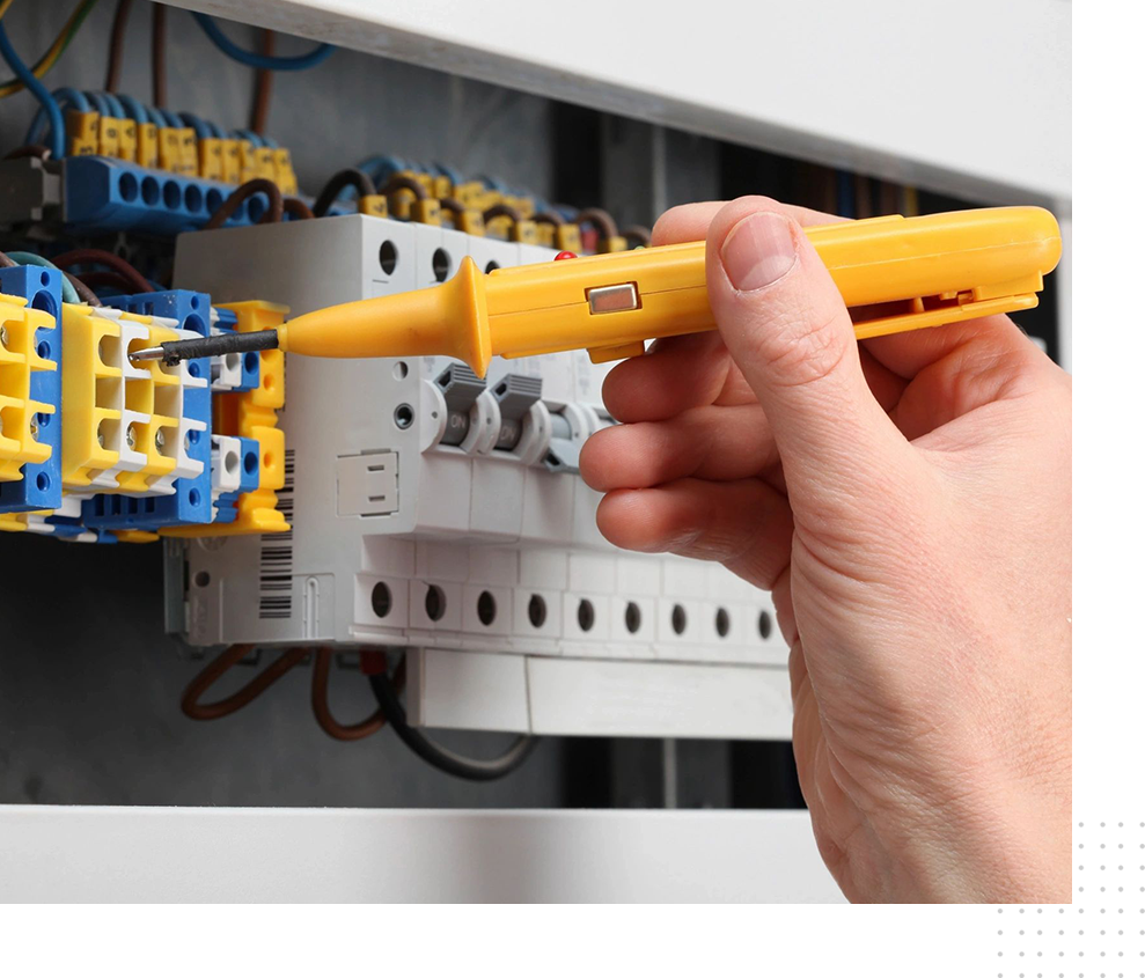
(1) Camera distance of the blue wire seen at column 261, row 58?
Solution: approx. 603 millimeters
(2) Is the brown wire seen at column 242, row 693 more in the foreground than the yellow voltage tester? Answer yes or no.
Solution: no
(3) How far back from the lens is the breaker switch lever seen at column 459, row 399?
Solution: approx. 522 millimeters
(4) Relative to the camera, is the spot at pixel column 853, row 442 farther off than the black wire seen at column 442, row 752? Answer yes or no.
Solution: no
(5) From where this photo was taken, how far away is the spot at pixel column 292, row 132?
Solution: approx. 649 millimeters
(6) how far away is the blue terminal block seen at column 197, row 441 from the camera in this shot
Solution: approx. 481 millimeters
(7) How far back from the lens is the spot at pixel column 585, row 139?
Solution: approx. 725 millimeters
